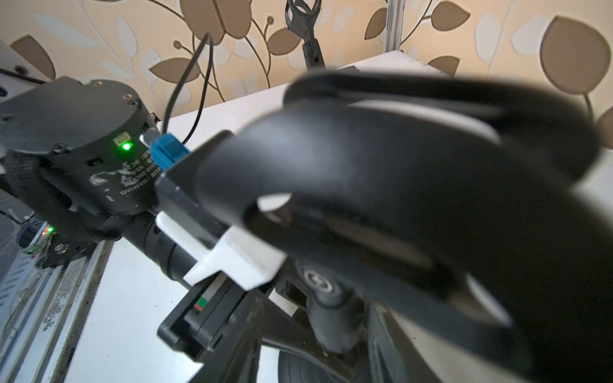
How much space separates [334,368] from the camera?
0.129 m

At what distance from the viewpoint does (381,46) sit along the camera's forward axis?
672 mm

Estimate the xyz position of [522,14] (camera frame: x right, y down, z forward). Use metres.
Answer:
(0.351, -0.269, 0.356)

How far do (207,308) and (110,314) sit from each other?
0.236m

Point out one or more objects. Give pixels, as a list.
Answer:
- blurred black clip (382,186)

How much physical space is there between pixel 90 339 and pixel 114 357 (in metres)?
0.044

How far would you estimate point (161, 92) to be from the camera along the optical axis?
0.580m

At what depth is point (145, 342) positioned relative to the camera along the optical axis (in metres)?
0.226

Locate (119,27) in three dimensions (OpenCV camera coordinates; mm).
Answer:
(-431, -334, 481)

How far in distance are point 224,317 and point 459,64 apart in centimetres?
62.4

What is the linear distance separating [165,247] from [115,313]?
193mm

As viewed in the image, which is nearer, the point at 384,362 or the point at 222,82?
the point at 384,362

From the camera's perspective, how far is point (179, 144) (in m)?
0.090

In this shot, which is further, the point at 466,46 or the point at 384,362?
the point at 466,46

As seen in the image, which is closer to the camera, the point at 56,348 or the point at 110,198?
the point at 110,198

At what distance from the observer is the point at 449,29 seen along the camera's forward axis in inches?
19.14

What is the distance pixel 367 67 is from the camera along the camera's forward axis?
0.590 m

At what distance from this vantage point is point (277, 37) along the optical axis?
583 millimetres
